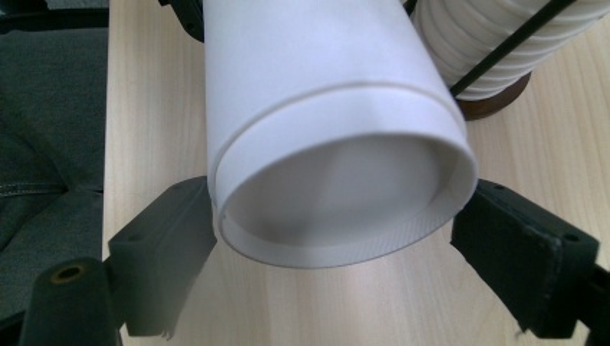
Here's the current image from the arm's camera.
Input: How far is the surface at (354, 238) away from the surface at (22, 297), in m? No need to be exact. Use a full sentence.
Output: The Euclidean distance from the surface at (354, 238) to the surface at (22, 297) measures 0.30 m.
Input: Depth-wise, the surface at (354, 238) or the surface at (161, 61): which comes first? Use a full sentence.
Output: Measured from the camera, the closer of the surface at (354, 238) and the surface at (161, 61) is the surface at (354, 238).
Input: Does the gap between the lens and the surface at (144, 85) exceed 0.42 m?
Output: Nope.
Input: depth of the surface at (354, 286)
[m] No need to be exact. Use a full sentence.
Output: The depth of the surface at (354, 286) is 0.21 m.
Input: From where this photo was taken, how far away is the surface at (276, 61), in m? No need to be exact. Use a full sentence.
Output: The surface at (276, 61) appears at a camera distance of 0.08 m.
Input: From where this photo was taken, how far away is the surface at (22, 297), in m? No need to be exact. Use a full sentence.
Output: The depth of the surface at (22, 297) is 0.26 m.
